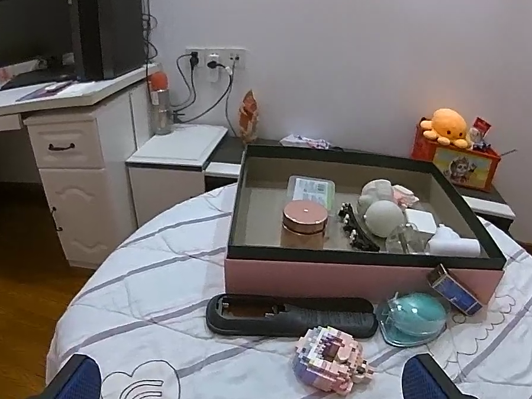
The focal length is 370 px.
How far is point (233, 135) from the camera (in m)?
1.52
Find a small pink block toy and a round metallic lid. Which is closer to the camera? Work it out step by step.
Small pink block toy: at (327, 363), depth ~ 26.1 cm
Round metallic lid: at (301, 216), depth ~ 35.5 cm
Comparison: 26.1 < 35.5
Closer to the camera: small pink block toy
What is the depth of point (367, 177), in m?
0.51
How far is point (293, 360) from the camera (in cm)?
28.7
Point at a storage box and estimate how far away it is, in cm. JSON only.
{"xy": [258, 266], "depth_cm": 32.0}
